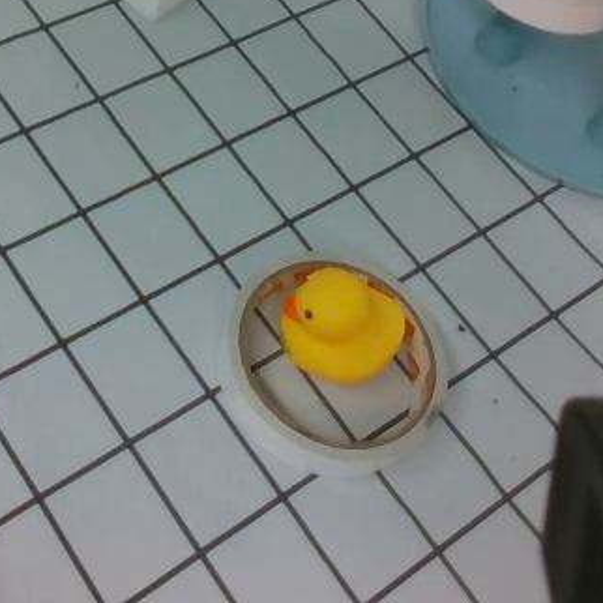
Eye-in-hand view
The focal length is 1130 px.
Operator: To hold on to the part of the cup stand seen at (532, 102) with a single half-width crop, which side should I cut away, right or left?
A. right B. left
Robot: B.
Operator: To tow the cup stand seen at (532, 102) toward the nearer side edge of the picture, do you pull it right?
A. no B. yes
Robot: B.
